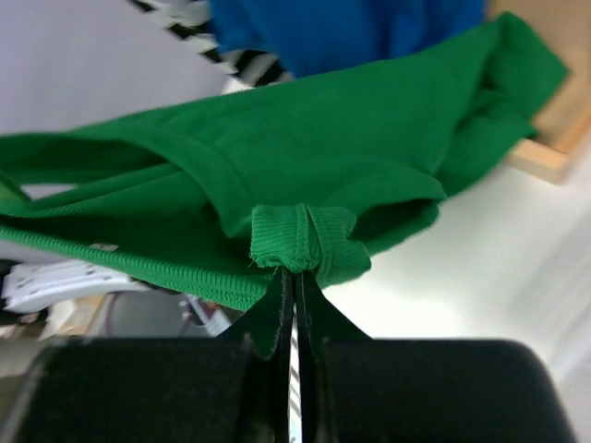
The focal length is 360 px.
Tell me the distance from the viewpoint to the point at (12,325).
0.533 metres

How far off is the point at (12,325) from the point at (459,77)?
0.673 metres

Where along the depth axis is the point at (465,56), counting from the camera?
0.335 metres

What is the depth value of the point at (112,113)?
0.676 metres

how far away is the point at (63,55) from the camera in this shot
0.584 metres

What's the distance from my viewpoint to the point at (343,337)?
0.077 metres

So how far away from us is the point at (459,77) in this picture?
0.328 metres

